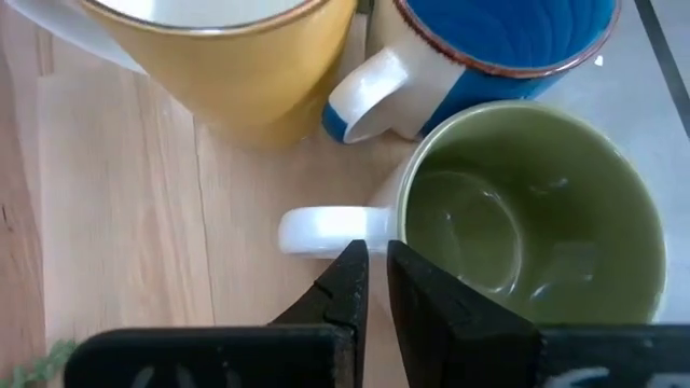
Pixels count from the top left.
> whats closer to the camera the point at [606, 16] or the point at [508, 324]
the point at [508, 324]
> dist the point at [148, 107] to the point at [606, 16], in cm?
26.7 centimeters
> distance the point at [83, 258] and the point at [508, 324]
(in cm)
25.8 centimeters
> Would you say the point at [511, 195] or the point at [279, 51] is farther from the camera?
the point at [511, 195]
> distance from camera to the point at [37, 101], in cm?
24.0 centimeters
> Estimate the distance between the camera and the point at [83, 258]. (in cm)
22.3 centimeters
